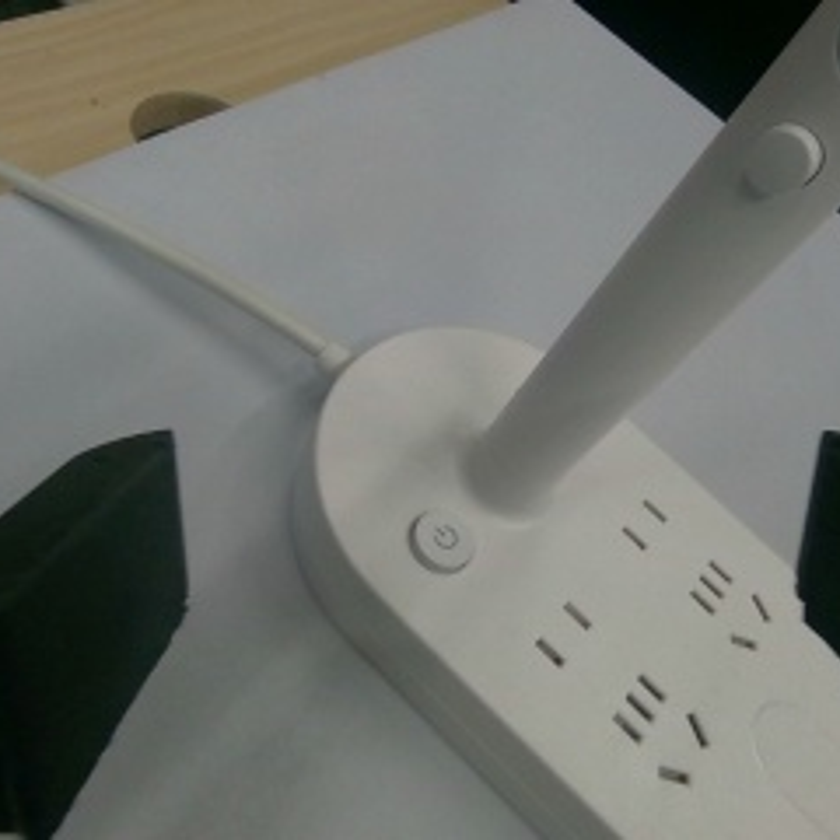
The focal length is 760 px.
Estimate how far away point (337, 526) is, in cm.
17.7
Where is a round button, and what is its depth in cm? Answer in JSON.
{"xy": [442, 540], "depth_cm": 18.2}
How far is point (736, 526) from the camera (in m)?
0.22
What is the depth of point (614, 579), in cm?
19.5
